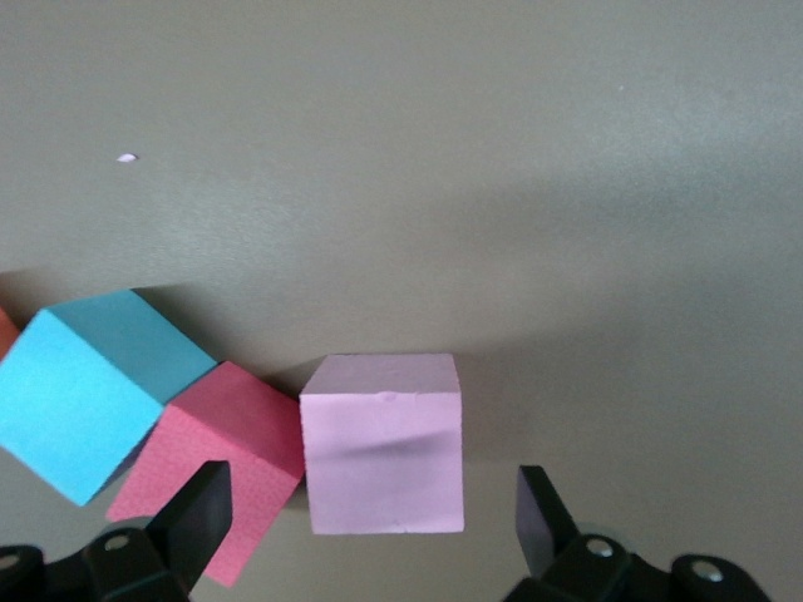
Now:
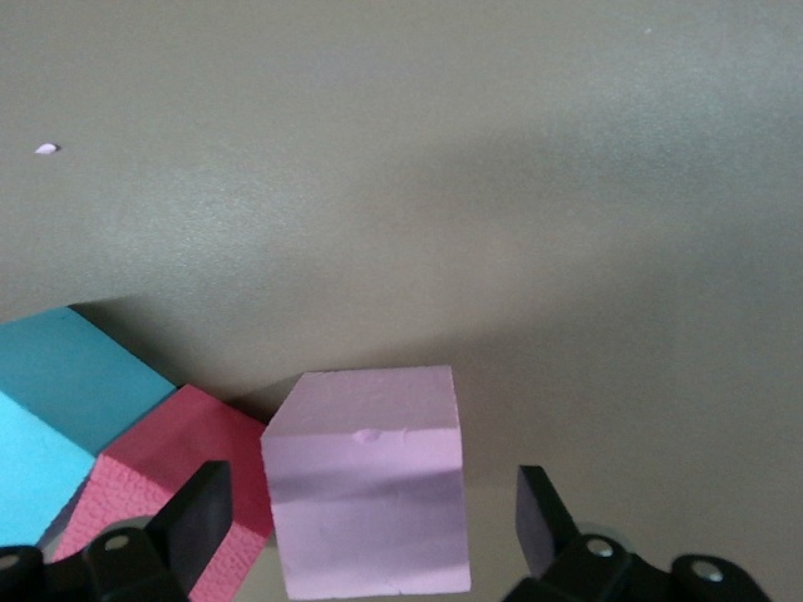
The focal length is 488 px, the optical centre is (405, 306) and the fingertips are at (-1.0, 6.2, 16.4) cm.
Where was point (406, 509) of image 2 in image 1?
[414, 459]
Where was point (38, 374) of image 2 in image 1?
[115, 339]
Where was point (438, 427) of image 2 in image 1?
[443, 391]
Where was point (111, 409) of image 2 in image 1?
[170, 373]
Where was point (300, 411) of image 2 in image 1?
[330, 379]
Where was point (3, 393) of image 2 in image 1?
[94, 350]
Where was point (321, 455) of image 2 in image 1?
[348, 411]
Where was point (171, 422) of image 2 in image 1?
[218, 387]
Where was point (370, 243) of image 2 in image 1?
[390, 249]
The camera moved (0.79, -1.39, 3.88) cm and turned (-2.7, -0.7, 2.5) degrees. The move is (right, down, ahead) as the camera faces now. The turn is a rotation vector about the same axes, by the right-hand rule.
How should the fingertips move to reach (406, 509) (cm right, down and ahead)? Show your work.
Match in image 1: (414, 459)
Lens distortion: small
With the camera's turn undone = (414, 459) rotated by (2.7, 0.7, -2.5) degrees = (426, 433)
Disparity in y = 433 - 509 = -76 px
Pixels from centre = 433 - 306 = 127 px
Depth = (focal length * move down - pixels from centre * move ahead) / disparity = (488 * (-1.39) - 127 * 3.88) / (-76) = (-678.32 - 492.76) / (-76) = -1171.08 / (-76) = 15.4 cm
Right of the camera = (x - centre x) * depth / focal length = (406 - 405) * 15.4 / 488 = 0.0 cm
Down from the camera = (y - centre y) * depth / focal length = (509 - 306) * 15.4 / 488 = 6.4 cm
Offset = (right, down, depth) - fingertips = (0.0, 6.4, 15.4) - (-1.0, 6.2, 16.4) = (1.0, 0.2, -1.0) cm
Between the fingers? yes
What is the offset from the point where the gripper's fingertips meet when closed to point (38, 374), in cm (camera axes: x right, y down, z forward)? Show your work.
Match in image 1: (115, 339)
Lens distortion: small
With the camera's turn undone = (115, 339) rotated by (2.7, 0.7, -2.5) degrees = (125, 328)
Disparity in x = 125 - 38 = 87 px
Pixels from centre = 125 - 405 = -280 px
Depth = (focal length * move right - pixels from centre * move ahead) / disparity = (488 * 0.79 - (-280) * 3.88) / 87 = (385.52 - (-1086.4)) / 87 = 1471.92 / 87 = 16.9 cm
Right of the camera ≈ -12.9 cm
Down from the camera ≈ 2.4 cm
Offset = (right, down, depth) - fingertips = (-12.9, 2.4, 16.9) - (-1.0, 6.2, 16.4) = (-11.9, -3.8, 0.5) cm
Between the fingers? no
